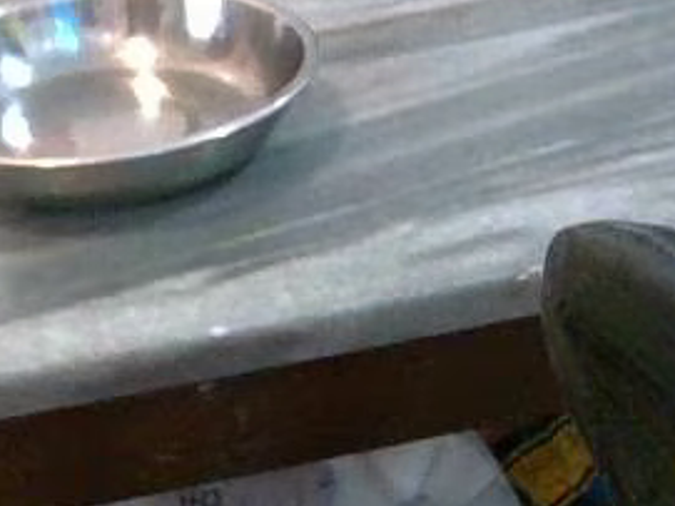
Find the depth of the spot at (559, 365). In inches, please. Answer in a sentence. The distance from the camera to the spot at (559, 365) is 4.3 inches.
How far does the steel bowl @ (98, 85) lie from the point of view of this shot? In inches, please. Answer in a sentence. From the lens, the steel bowl @ (98, 85) is about 14.9 inches away.
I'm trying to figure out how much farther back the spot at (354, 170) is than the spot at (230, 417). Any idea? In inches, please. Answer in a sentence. Seen from the camera, the spot at (354, 170) lies further off than the spot at (230, 417) by about 1.9 inches.
